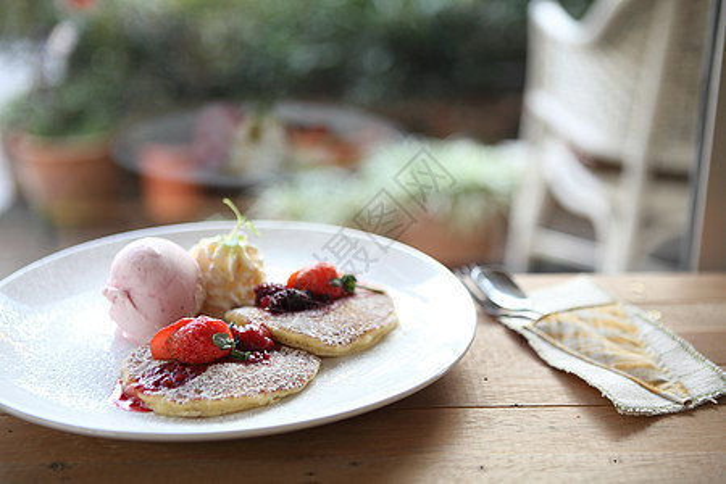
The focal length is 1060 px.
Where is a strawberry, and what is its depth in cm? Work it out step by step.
Pixel: (192, 341)
Endpoints: (150, 346), (231, 336)
Size in pixels = sqrt((231 - 150)**2 + (346 - 336)**2) = 82 px
Real size ~ 4.4 cm
Distance = focal length * real size / size in pixels = 1060 * 4.4 / 82 = 56.9 cm
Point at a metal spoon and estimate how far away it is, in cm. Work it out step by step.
Pixel: (504, 292)
Endpoints: (470, 268), (538, 318)
Size in pixels = sqrt((538 - 470)**2 + (318 - 268)**2) = 84 px
Real size ~ 5.5 cm
Distance = focal length * real size / size in pixels = 1060 * 5.5 / 84 = 69.4 cm
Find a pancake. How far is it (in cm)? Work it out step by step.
Pixel: (216, 383)
Endpoints: (121, 388), (315, 375)
Size in pixels = sqrt((315 - 121)**2 + (388 - 375)**2) = 194 px
Real size ~ 10.3 cm
Distance = focal length * real size / size in pixels = 1060 * 10.3 / 194 = 56.3 cm
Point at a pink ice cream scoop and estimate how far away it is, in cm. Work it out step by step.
Pixel: (152, 287)
Endpoints: (120, 328), (183, 249)
Size in pixels = sqrt((183 - 120)**2 + (328 - 249)**2) = 101 px
Real size ~ 6.1 cm
Distance = focal length * real size / size in pixels = 1060 * 6.1 / 101 = 64.0 cm
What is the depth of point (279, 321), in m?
0.619
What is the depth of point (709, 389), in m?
0.599
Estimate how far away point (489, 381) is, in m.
0.611
